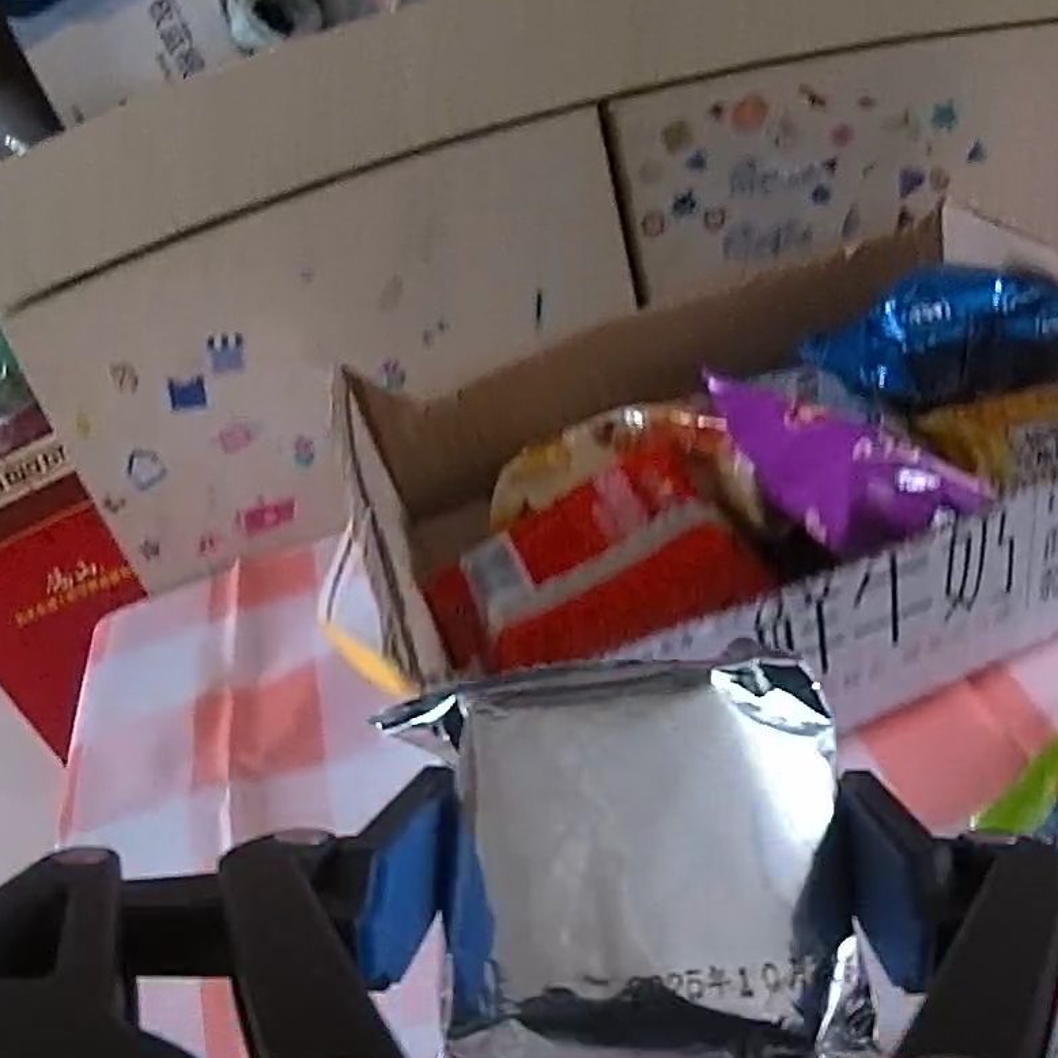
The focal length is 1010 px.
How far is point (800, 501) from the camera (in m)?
0.293
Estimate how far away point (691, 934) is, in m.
0.119
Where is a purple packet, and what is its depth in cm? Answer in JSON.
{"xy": [847, 480], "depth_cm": 27.4}
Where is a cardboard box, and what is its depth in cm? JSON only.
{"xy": [892, 627], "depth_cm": 27.9}
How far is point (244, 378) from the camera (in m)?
0.402
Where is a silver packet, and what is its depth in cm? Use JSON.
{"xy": [650, 885], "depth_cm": 12.2}
